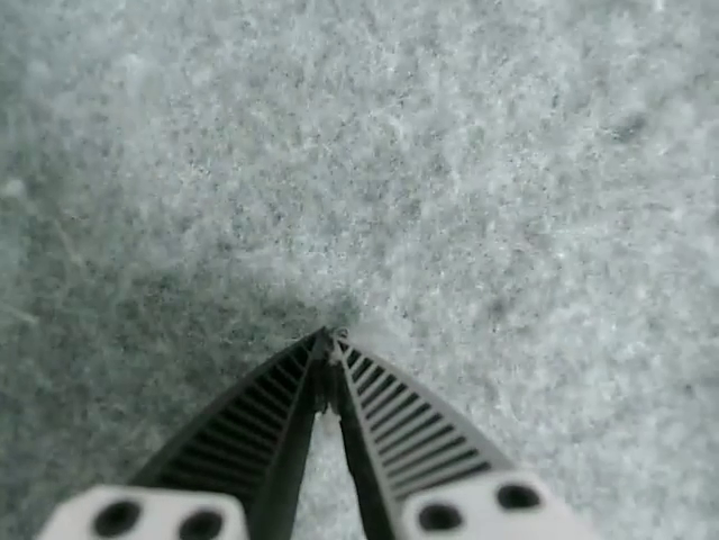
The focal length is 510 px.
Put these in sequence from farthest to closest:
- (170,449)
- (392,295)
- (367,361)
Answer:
(392,295) → (367,361) → (170,449)

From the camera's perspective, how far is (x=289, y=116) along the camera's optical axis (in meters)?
0.138

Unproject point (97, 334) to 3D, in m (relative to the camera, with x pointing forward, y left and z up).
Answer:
(0.134, 0.069, -0.017)

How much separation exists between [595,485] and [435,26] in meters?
0.130

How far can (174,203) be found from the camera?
0.136 metres

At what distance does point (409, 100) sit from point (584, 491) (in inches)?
4.47

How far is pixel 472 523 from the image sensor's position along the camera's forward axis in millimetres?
67

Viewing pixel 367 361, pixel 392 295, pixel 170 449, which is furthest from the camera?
pixel 392 295

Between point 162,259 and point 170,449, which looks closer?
point 170,449

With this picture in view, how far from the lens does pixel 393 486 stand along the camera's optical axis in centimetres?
7.8

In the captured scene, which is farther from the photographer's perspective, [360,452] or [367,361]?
[367,361]

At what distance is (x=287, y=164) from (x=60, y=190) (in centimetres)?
6.1

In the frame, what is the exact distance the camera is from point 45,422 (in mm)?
132

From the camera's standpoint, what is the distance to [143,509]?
0.229 feet

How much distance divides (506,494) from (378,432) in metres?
0.025

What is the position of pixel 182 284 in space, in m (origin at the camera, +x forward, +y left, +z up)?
(0.135, 0.047, -0.003)

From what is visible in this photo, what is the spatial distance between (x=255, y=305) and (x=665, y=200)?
115 millimetres

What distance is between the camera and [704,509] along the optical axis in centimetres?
13.2

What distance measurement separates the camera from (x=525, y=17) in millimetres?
142

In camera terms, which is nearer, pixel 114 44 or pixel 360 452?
pixel 360 452

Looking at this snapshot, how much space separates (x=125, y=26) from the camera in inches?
5.48

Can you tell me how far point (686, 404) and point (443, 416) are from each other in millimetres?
83

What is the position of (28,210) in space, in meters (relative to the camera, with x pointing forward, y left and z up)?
(0.135, 0.088, 0.016)
